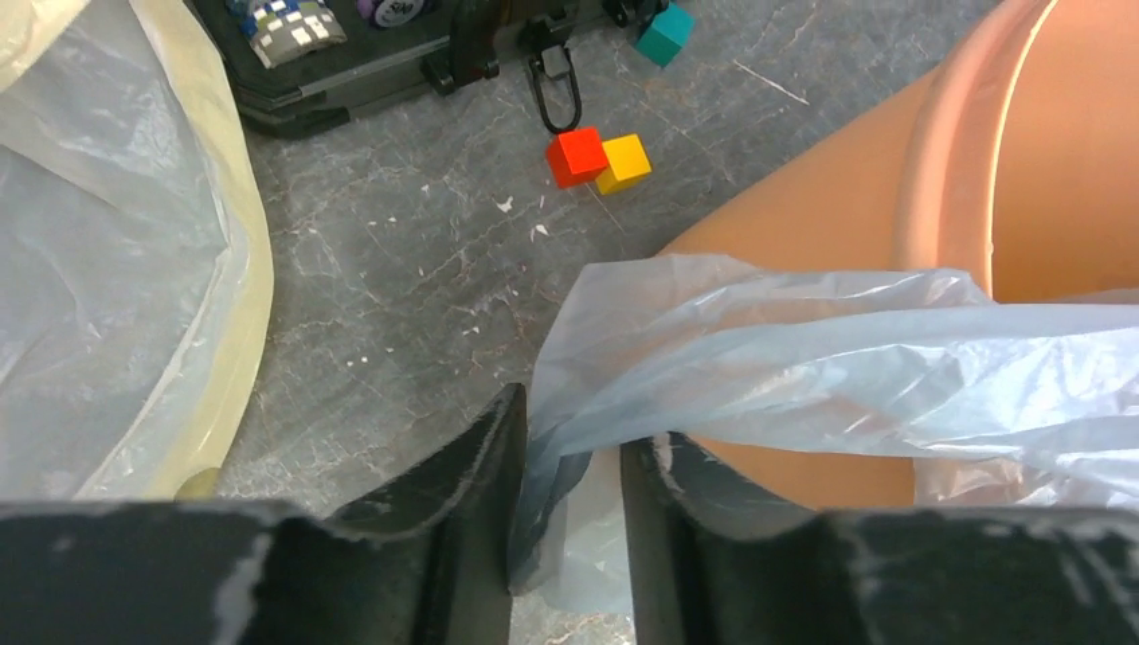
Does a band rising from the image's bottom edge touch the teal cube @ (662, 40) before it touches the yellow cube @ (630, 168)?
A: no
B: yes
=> A: no
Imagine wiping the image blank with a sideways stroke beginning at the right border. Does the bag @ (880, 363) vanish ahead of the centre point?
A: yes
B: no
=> A: yes
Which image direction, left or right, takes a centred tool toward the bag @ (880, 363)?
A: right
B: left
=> A: right
